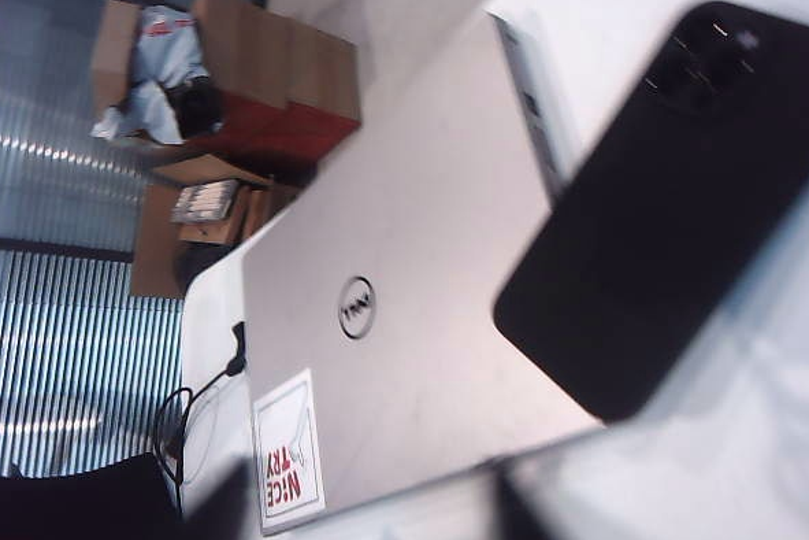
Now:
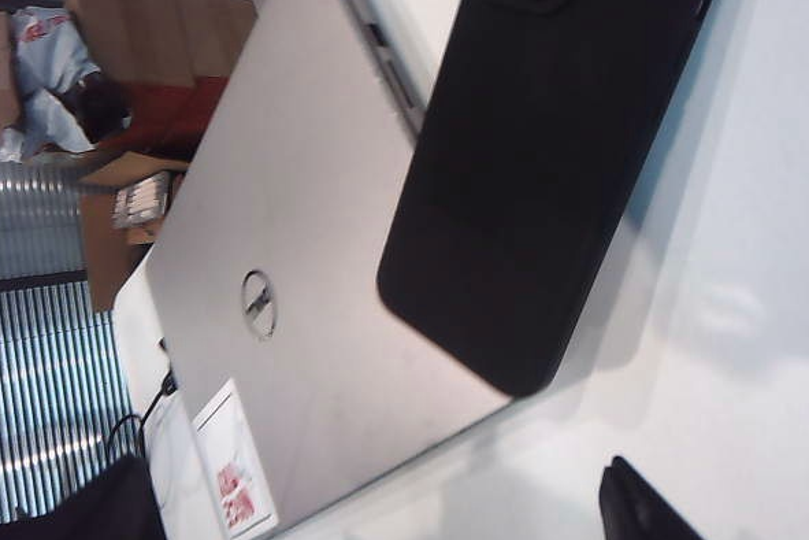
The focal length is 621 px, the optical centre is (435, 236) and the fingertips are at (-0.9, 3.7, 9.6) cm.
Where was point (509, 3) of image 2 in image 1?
[671, 105]
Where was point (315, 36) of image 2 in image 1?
[475, 92]
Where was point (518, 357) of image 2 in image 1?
[616, 387]
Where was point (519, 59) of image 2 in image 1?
[670, 150]
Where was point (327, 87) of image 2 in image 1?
[476, 136]
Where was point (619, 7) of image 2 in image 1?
[766, 127]
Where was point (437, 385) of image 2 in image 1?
[525, 403]
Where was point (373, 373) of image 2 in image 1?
[461, 385]
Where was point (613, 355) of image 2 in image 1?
[696, 407]
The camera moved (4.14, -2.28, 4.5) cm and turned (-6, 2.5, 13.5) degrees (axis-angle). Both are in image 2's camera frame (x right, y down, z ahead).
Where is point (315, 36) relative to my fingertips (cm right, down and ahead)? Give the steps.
In image 1: (475, 92)
Lens distortion: small
With the camera's turn undone = (475, 92) rotated by (6, -2.5, -13.5) degrees = (405, 20)
Shift in x = 405 - 315 = 90 px
Pixels from centre = 405 - 435 = -30 px
Depth = (focal length * move right - pixels from centre * move ahead) / shift = (621 * 4.14 - (-30) * 4.5) / 90 = (2570.94 - (-135)) / 90 = 2705.94 / 90 = 30.1 cm
Right of the camera = (x - centre x) * depth / focal length = (315 - 435) * 30.1 / 621 = -5.8 cm
Down from the camera = (y - centre y) * depth / focal length = (36 - 236) * 30.1 / 621 = -9.7 cm
From the fingertips = (right, down, depth) - fingertips = (-5.8, -9.7, 30.1) - (-0.9, 3.7, 9.6) = (-4.9, -13.4, 20.5) cm
Between the fingers? no
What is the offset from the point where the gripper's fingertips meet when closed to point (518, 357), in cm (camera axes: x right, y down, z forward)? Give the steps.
In image 1: (616, 387)
Lens distortion: small
With the camera's turn undone = (616, 387) rotated by (6, -2.5, -13.5) degrees = (606, 277)
Shift in x = 606 - 518 = 88 px
Pixels from centre = 606 - 435 = 171 px
Depth = (focal length * move right - pixels from centre * move ahead) / shift = (621 * 4.14 - 171 * 4.5) / 88 = (2570.94 - 769.5) / 88 = 1801.44 / 88 = 20.5 cm
Right of the camera = (x - centre x) * depth / focal length = (518 - 435) * 20.5 / 621 = 2.7 cm
Down from the camera = (y - centre y) * depth / focal length = (357 - 236) * 20.5 / 621 = 4.0 cm
From the fingertips = (right, down, depth) - fingertips = (2.7, 4.0, 20.5) - (-0.9, 3.7, 9.6) = (3.6, 0.3, 10.9) cm
Between the fingers? no
